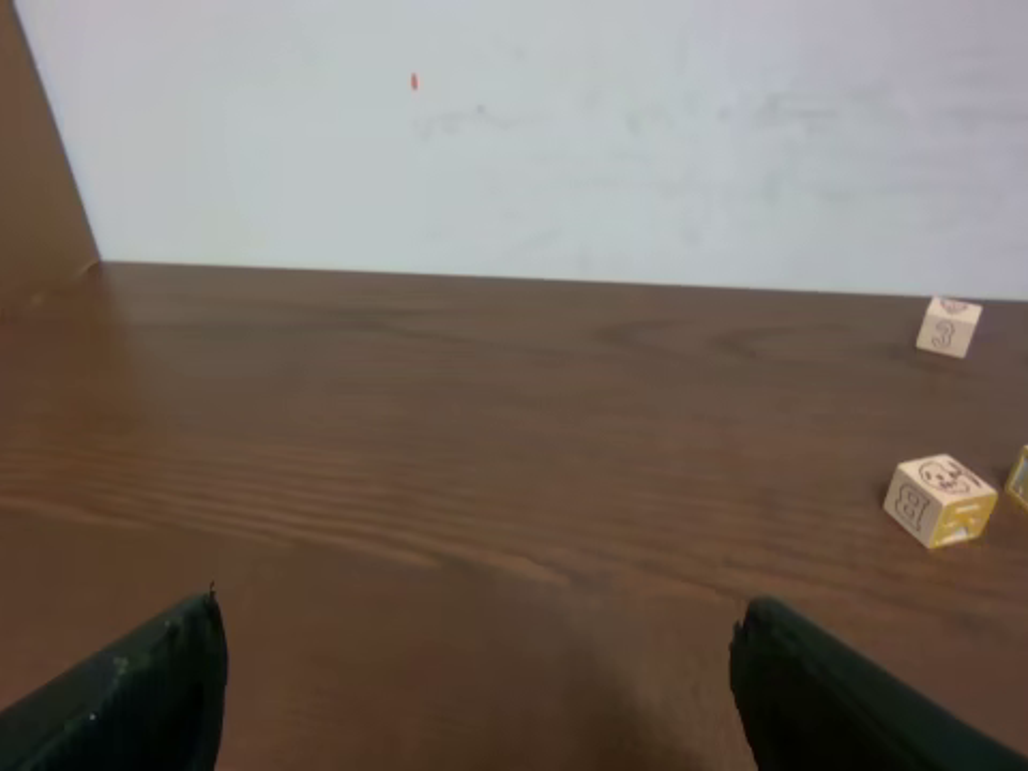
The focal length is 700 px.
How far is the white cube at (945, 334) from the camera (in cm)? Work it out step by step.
Real size ~ 3.7 cm
Edges: (939, 353), (957, 300)
Size in pixels = sqrt((957 - 939)**2 + (353 - 300)**2) = 56 px
Depth = focal length * real size / size in pixels = 700 * 3.7 / 56 = 46.2 cm
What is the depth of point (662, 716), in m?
0.26
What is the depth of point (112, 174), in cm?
66.1
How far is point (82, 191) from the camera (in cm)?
67.9
